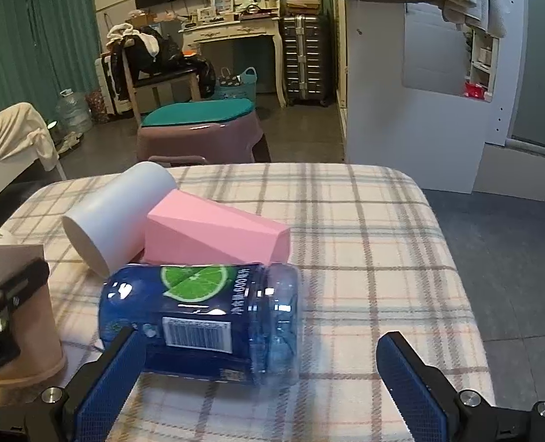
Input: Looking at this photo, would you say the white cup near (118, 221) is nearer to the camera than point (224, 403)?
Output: no
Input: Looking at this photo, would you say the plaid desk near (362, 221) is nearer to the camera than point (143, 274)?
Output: no
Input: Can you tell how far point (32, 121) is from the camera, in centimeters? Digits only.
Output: 125.6
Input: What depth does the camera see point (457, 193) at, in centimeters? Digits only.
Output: 121.3
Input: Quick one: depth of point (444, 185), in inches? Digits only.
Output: 47.7
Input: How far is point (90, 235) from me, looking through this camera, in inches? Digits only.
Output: 8.0
